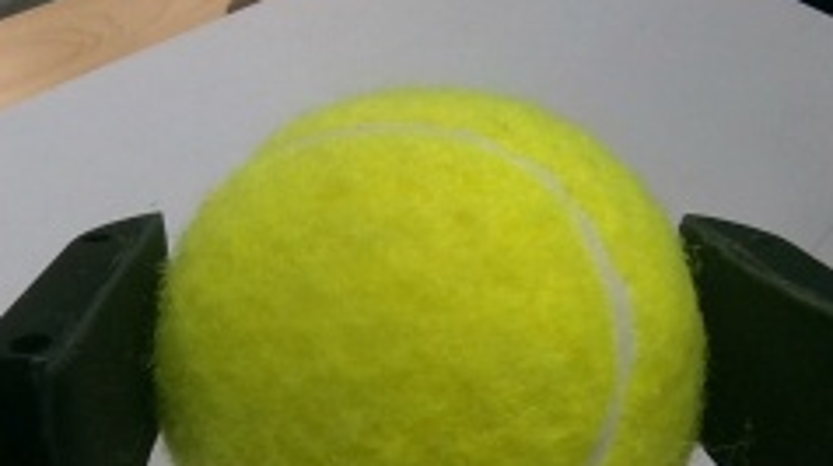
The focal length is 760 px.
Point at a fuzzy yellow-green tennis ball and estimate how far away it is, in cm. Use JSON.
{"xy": [432, 362], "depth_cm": 7.9}
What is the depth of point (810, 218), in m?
0.35
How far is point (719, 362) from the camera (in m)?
0.10
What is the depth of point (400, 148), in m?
0.09
